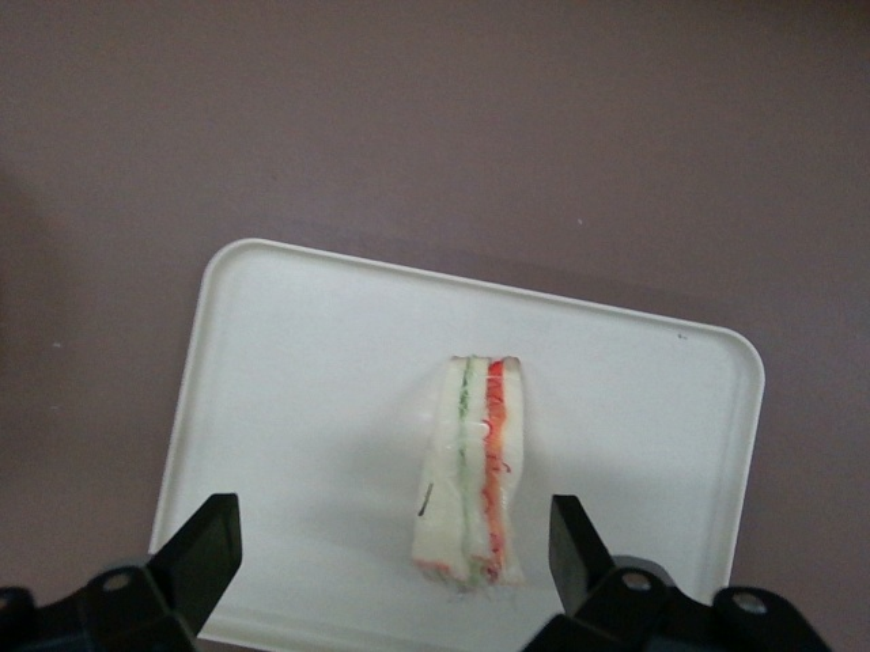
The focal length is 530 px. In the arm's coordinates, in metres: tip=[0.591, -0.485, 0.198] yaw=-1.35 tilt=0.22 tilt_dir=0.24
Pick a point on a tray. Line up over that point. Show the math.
Tray: at (299, 381)
Going straight down, the gripper lands at: (420, 425)
Gap right in the image ≈ -0.081 m
Gap up in the image ≈ 0.031 m
Image right, in the arm's axes = (cos(yaw), sin(yaw)) = (cos(-1.35), sin(-1.35)) = (0.219, -0.976)
Image up, in the arm's axes = (-sin(yaw), cos(yaw)) = (0.976, 0.219)
Move = gap right × image right + gap up × image up = -0.081 × (0.219, -0.976) + 0.031 × (0.976, 0.219) = (0.013, 0.086) m
Goal = tip + move = (0.591, -0.485) + (0.013, 0.086) = (0.604, -0.399) m
Length of the move = √(0.013² + 0.086²) = 0.087 m
Already lined up (within 0.02 m)? 0.087 ≥ 0.02, so no
